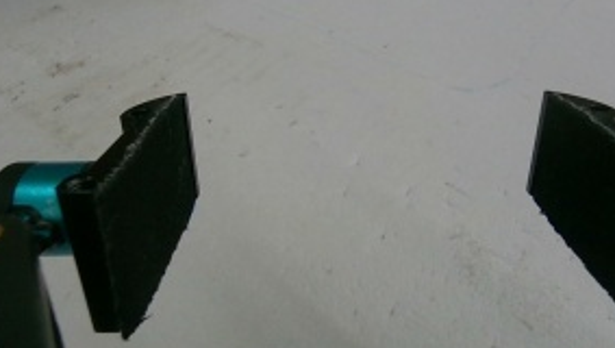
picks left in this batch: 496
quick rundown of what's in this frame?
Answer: Two black gripper jaws, the left one with a shiny teal part behind it, over a scuffed whitish surface.
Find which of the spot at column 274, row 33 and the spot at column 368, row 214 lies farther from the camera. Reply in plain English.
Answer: That would be the spot at column 274, row 33.
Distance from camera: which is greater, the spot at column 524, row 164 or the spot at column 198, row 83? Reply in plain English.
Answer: That's the spot at column 198, row 83.
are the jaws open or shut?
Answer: The jaws are wide open.
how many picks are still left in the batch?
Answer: 496 picks
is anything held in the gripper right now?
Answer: no, nothing held
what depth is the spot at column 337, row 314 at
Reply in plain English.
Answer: Around 176mm.
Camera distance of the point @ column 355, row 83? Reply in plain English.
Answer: The camera is 263mm from the point @ column 355, row 83.
